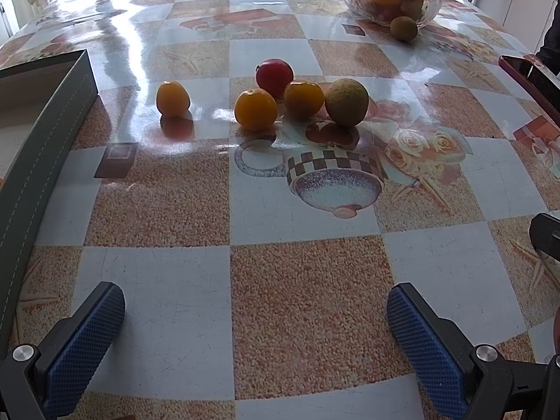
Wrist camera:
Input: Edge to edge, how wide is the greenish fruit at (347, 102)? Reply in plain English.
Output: Somewhere near 26 mm.
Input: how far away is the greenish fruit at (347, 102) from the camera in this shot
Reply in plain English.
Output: 162 mm, roughly.
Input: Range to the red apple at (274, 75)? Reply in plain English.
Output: Roughly 181 mm.
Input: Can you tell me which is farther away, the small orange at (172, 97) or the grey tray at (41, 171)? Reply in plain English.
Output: The small orange is the more distant one.
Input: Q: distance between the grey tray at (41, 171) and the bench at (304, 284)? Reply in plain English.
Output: Approximately 136 mm.
